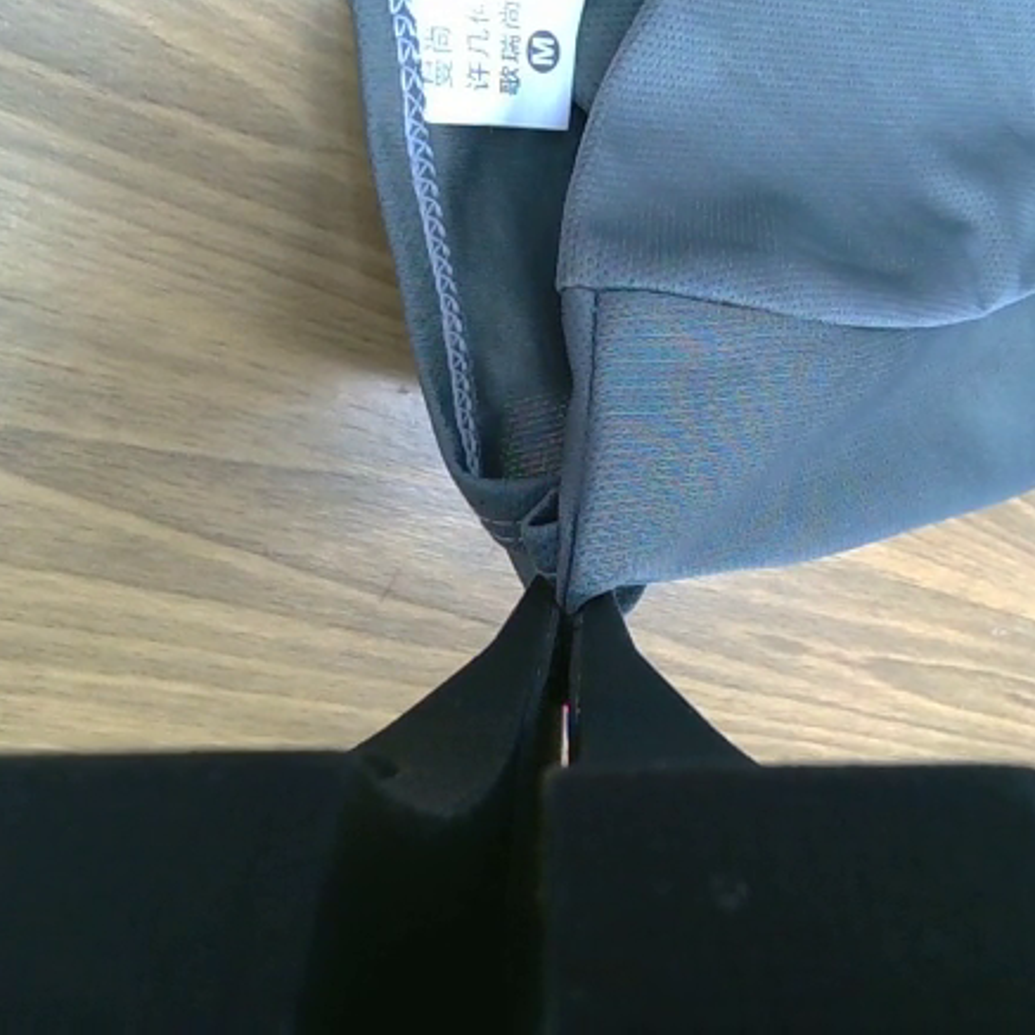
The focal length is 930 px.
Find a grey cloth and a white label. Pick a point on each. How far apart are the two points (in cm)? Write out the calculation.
Grey cloth: at (931, 207), depth ≈ 20.1 cm
White label: at (496, 39), depth ≈ 16.2 cm
Offset in the image plane ≈ 9.2 cm
Depth offset = 20.1 - 16.2 = 3.9 cm
Total distance = √(offset in the image plane² + depth offset²) = √(9.2² + 3.9²) = 10.0 cm
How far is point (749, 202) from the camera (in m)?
0.18
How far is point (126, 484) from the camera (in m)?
0.17
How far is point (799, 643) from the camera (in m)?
0.27
